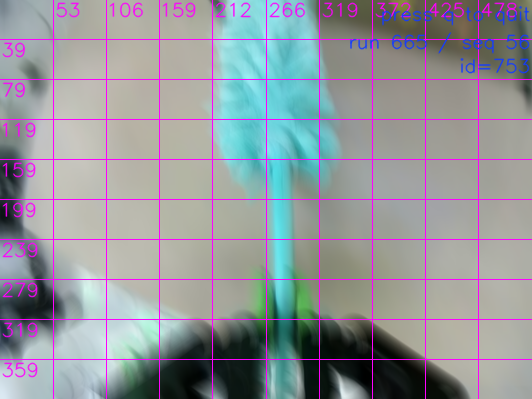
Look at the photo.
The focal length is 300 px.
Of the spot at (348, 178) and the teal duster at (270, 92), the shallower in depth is the teal duster at (270, 92).
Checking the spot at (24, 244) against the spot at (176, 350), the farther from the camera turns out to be the spot at (24, 244).
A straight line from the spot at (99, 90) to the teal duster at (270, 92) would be 39.5 cm long.
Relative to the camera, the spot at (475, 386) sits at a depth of 28.0 cm.
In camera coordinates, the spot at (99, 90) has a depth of 40.3 cm.
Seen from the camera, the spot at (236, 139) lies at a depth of 14.1 cm.
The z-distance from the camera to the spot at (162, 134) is 37.5 cm.
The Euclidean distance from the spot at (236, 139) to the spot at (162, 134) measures 27.1 cm.
